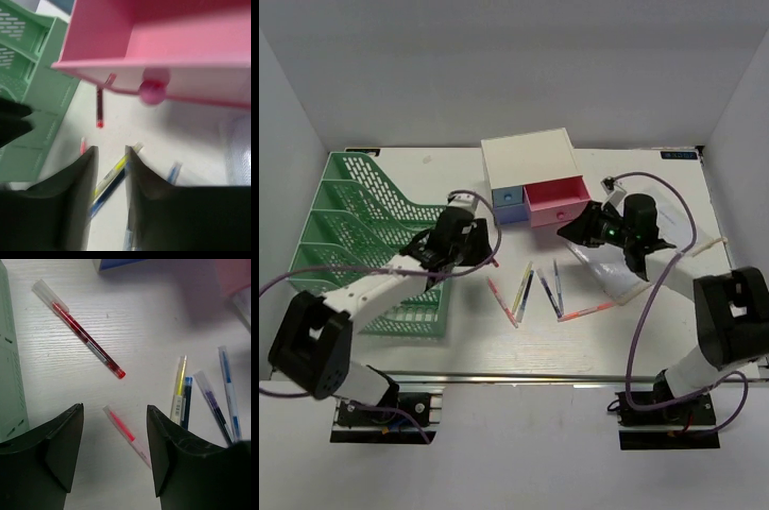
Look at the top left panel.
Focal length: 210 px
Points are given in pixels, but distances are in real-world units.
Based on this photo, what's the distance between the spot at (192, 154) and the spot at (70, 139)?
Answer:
About 24.0 centimetres.
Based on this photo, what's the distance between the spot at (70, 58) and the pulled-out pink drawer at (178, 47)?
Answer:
About 9.1 centimetres.
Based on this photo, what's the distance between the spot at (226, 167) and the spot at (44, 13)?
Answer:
About 62.1 centimetres.
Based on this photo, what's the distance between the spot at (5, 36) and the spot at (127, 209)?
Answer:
About 50.8 centimetres.
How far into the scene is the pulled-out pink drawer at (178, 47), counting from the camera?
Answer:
About 17.6 centimetres.
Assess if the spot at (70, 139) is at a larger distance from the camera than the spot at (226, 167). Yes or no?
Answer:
Yes.
